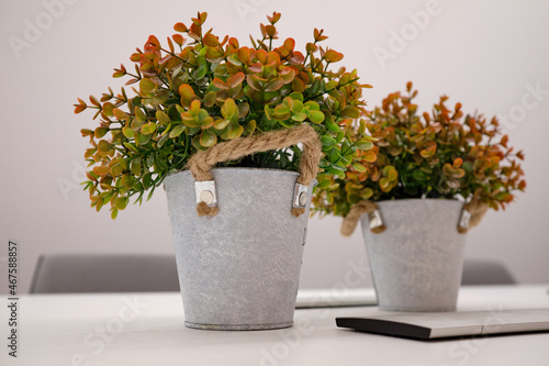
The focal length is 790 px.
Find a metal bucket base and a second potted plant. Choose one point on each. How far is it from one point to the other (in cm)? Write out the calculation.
Metal bucket base: at (237, 326), depth ~ 63.8 cm
Second potted plant: at (422, 197), depth ~ 85.4 cm
Offset across the image ~ 21.5 cm
Depth offset = 85.4 - 63.8 = 21.6 cm
Total distance = sqrt(offset across the image**2 + depth offset**2) = sqrt(21.5**2 + 21.6**2) = 30.5 cm
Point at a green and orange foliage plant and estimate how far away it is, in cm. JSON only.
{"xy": [215, 107], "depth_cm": 63.7}
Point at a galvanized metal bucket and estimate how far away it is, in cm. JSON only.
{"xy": [238, 248], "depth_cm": 63.0}
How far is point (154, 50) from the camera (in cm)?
62.3
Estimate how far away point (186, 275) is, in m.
0.656
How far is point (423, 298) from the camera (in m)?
0.820
